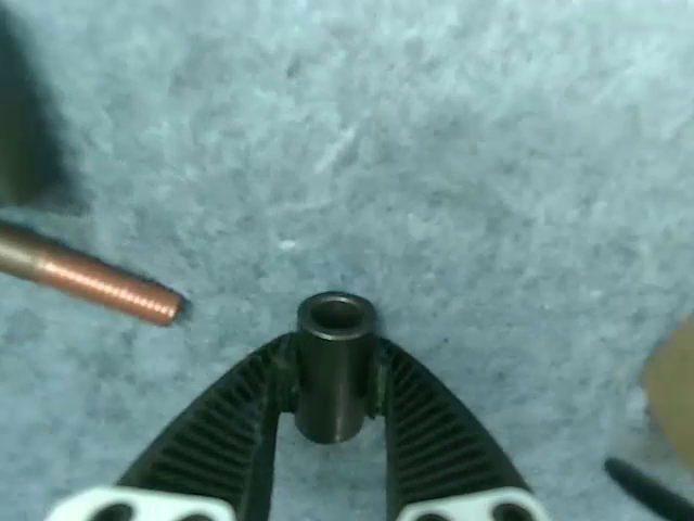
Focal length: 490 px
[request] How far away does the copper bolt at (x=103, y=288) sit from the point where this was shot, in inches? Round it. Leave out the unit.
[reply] 5
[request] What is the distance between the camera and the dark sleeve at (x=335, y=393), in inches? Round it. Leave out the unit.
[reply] 5
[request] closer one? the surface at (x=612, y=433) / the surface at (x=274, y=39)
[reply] surface at (x=274, y=39)
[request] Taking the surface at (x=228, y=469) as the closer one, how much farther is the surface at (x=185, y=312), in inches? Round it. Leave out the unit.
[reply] 2
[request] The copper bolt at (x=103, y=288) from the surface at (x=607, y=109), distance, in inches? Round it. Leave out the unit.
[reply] 5
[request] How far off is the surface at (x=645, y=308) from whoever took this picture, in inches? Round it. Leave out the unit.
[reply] 5
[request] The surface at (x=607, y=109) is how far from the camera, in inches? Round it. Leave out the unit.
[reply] 4
